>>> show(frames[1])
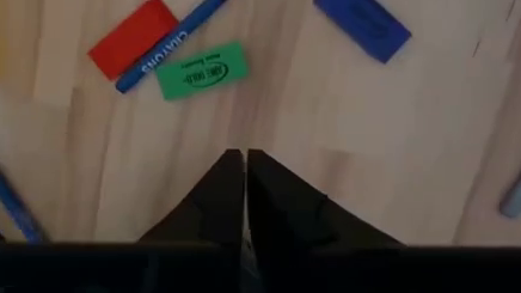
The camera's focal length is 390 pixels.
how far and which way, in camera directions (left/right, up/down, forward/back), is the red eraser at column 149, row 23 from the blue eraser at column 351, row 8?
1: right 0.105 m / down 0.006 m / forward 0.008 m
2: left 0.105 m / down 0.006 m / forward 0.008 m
2: left 0.105 m / down 0.006 m / forward 0.008 m
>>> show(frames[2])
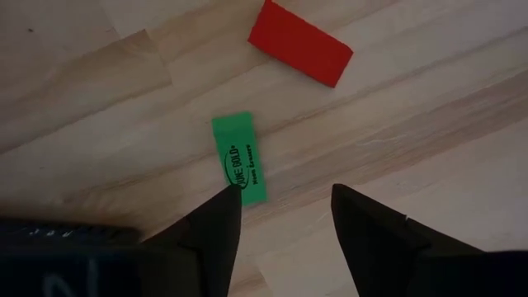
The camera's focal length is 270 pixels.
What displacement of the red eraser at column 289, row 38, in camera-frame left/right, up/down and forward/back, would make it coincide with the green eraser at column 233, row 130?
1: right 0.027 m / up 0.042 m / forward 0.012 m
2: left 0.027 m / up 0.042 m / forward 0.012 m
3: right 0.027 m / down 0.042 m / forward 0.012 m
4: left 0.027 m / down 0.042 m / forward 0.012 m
4: left 0.027 m / down 0.042 m / forward 0.012 m
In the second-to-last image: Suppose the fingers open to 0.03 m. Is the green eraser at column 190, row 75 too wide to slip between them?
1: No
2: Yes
1: No
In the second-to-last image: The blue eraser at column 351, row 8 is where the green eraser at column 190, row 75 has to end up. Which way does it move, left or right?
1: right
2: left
1: right
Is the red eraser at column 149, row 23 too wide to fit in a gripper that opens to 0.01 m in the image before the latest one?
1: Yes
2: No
1: Yes
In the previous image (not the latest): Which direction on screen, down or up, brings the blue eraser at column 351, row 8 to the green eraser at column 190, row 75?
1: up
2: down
2: down
